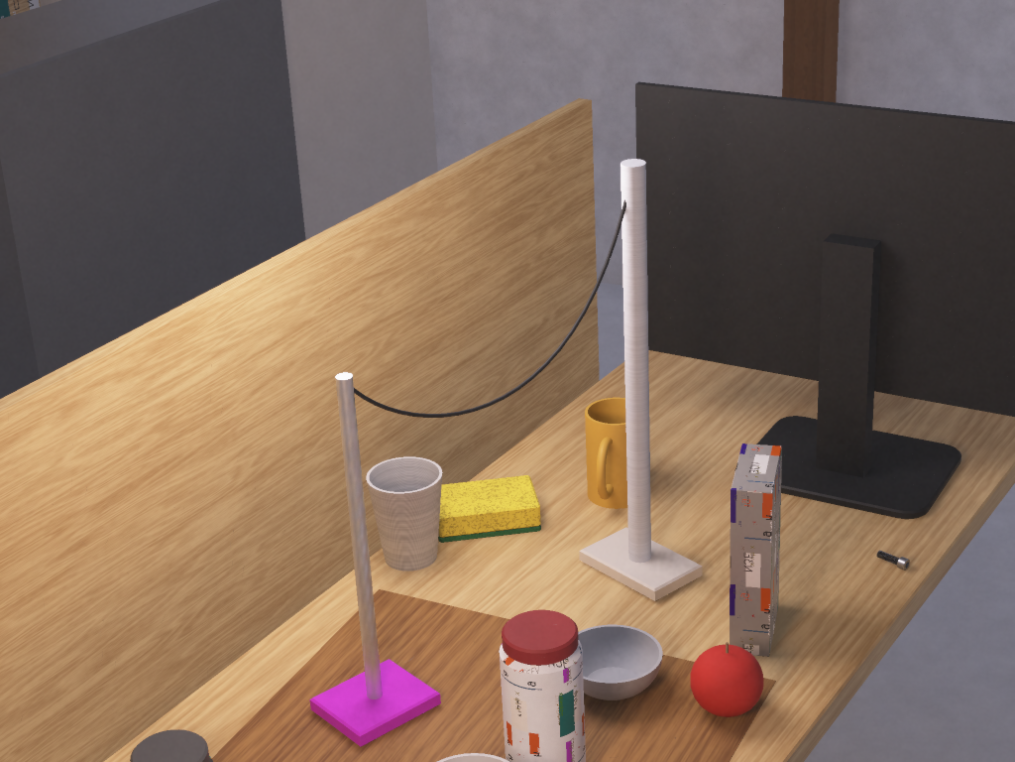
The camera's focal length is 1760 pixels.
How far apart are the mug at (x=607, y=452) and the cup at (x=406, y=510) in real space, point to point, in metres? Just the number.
0.23

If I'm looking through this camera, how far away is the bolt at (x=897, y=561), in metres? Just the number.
1.78

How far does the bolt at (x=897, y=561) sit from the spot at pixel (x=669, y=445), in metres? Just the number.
0.35

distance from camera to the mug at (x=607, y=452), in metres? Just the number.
1.86

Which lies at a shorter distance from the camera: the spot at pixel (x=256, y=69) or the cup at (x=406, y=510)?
cup at (x=406, y=510)

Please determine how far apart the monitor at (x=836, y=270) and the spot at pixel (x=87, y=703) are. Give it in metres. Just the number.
0.89

